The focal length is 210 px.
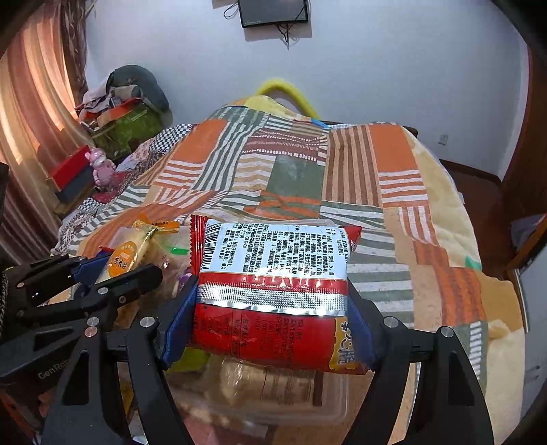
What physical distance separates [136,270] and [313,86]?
1433 mm

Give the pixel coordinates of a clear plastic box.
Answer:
(273,394)

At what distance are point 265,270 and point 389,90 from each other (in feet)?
4.969

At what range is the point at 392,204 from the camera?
1.178 feet

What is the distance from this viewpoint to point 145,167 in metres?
0.846

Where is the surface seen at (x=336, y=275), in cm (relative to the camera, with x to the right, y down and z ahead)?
(3.2, 2.2, 9.2)

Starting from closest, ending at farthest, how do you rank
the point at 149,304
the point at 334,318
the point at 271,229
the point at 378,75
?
the point at 334,318 < the point at 271,229 < the point at 149,304 < the point at 378,75

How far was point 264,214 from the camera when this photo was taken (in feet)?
1.152

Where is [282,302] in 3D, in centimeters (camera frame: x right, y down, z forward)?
(0.6, 3.2, 8.6)

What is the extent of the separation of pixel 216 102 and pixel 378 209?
142.8cm

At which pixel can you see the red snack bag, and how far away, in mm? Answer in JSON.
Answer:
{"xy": [273, 295], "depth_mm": 88}

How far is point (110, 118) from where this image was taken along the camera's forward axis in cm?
98.9

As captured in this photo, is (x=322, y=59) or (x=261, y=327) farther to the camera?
(x=322, y=59)

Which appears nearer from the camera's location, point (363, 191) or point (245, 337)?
point (245, 337)

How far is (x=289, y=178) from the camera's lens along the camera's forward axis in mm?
421

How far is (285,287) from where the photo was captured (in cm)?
8.9

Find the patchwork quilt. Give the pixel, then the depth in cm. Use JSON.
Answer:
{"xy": [342, 177], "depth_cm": 42.3}

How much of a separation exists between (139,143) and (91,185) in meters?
0.398

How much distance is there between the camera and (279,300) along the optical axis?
8.7 centimetres

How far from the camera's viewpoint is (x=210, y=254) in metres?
0.106
